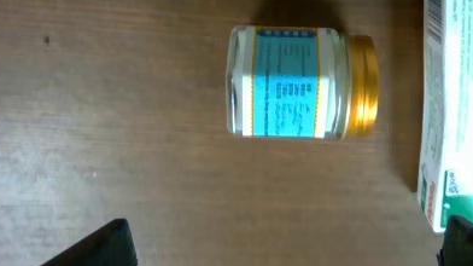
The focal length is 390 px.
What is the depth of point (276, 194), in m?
0.195
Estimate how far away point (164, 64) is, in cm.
16.5
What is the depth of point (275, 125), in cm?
13.4
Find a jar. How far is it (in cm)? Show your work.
Position in the image: (303, 74)
Edge pixels: (225, 80), (377, 85)
Size in pixels = √((377 - 225)² + (85 - 80)²) = 152 px
True size ≈ 5.2 cm
Distance from the camera = focal length × true size / size in pixels = 390 × 5.2 / 152 = 13.3 cm
